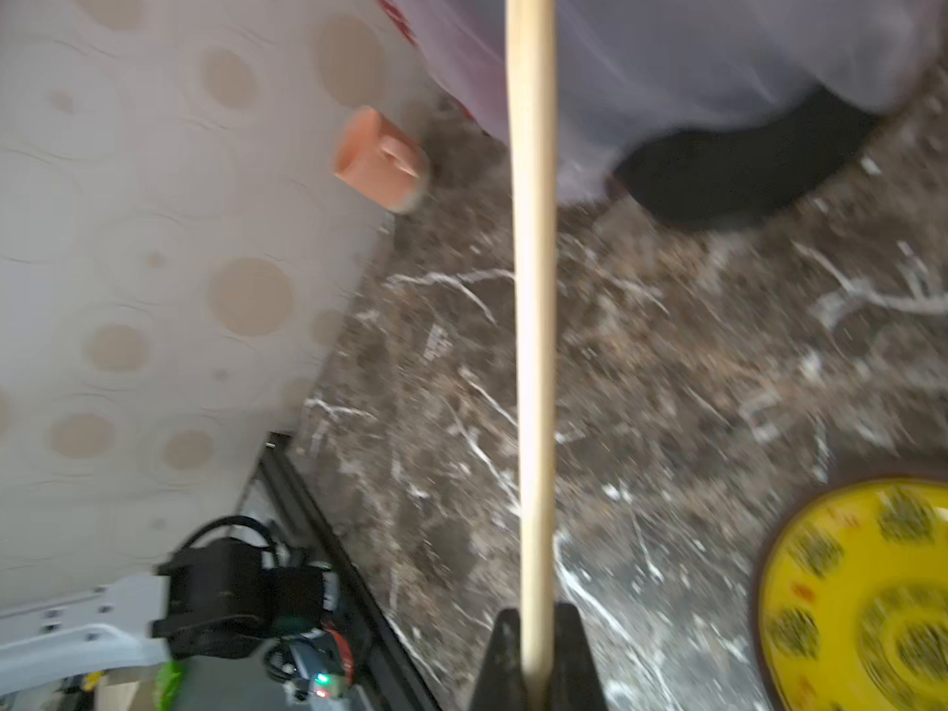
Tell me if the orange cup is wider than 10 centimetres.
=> no
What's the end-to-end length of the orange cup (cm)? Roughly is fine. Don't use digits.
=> twelve centimetres
